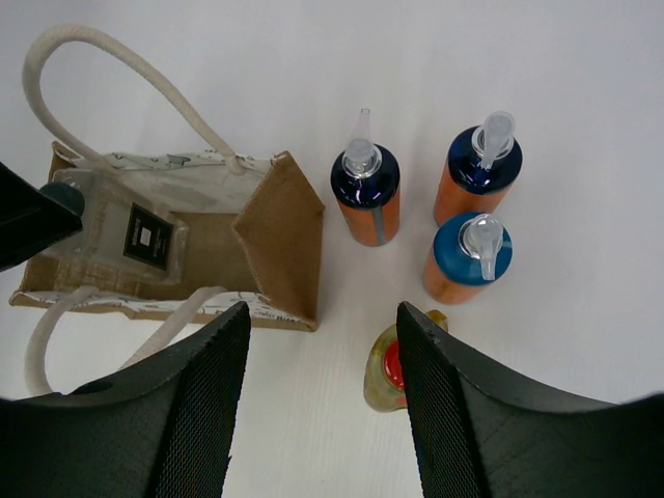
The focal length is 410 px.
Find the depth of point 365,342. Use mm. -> roughly 421 millimetres
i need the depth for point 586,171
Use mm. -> roughly 429 millimetres
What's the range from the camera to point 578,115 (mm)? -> roughly 445 millimetres
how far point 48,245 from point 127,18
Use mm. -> roughly 472 millimetres
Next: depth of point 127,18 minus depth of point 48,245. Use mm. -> roughly 317 millimetres
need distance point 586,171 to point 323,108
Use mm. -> roughly 303 millimetres
